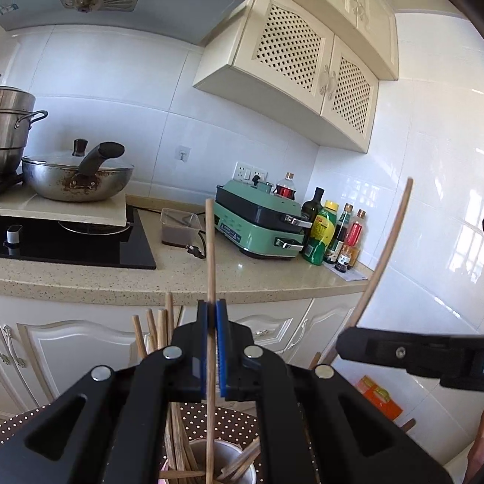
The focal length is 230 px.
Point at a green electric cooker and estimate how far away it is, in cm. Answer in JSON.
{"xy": [266, 224], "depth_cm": 62.4}
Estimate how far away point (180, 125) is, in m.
0.806
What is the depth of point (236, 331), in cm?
9.4
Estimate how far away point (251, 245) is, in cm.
64.6
